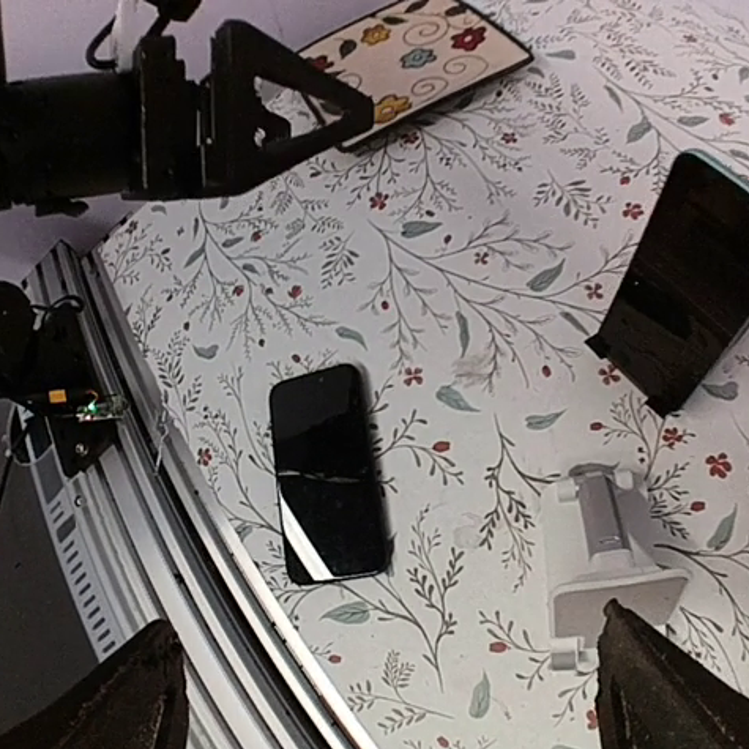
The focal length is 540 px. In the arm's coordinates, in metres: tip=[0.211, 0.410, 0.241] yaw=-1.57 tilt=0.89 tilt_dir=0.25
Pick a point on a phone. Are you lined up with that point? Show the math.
Phone: at (324, 458)
Going straight down, the gripper lands at: (504, 609)
Error right in the picture: about -0.113 m
Error up in the picture: about 0.105 m
Picture right, in the arm's axes = (cos(yaw), sin(yaw)) = (cos(-1.57), sin(-1.57)) = (0.001, -1.000)
Picture up, in the arm's axes = (-sin(yaw), cos(yaw)) = (1.000, 0.001)
Move = error right * picture right + error up * picture up = -0.113 * (0.001, -1.000) + 0.105 * (1.000, 0.001) = (0.105, 0.113) m
Goal = tip + move = (0.211, 0.410) + (0.105, 0.113) = (0.316, 0.523) m
Length of the move = sqrt(0.105^2 + 0.113^2) = 0.154 m
Lined up (within 0.02 m)? 0.154 >= 0.02, so no
